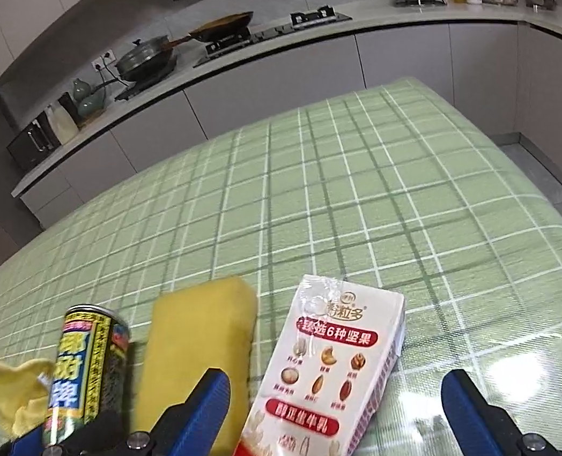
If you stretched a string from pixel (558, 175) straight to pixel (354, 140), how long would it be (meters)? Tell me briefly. Close to 1.602 meters.
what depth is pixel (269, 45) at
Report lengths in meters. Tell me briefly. Maybe 1.260 meters.
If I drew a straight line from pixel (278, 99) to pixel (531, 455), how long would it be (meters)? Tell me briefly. Straight line: 1.516 meters.
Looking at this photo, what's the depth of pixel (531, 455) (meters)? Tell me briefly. Around 0.047 meters.
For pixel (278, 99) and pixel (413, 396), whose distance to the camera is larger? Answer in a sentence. Pixel (278, 99) is further.
